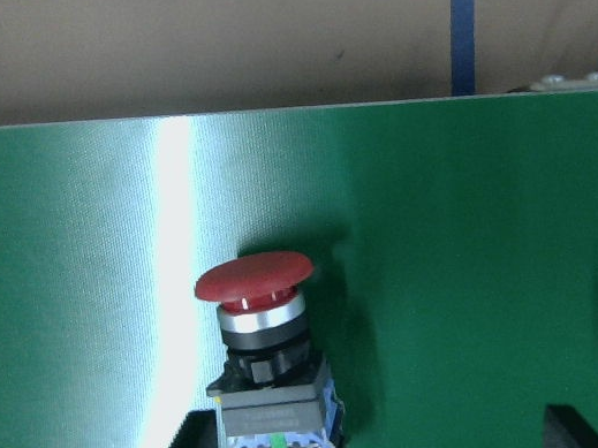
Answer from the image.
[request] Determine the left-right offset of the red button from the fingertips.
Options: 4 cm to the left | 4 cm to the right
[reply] 4 cm to the left
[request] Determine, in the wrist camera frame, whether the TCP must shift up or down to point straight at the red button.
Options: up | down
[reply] up
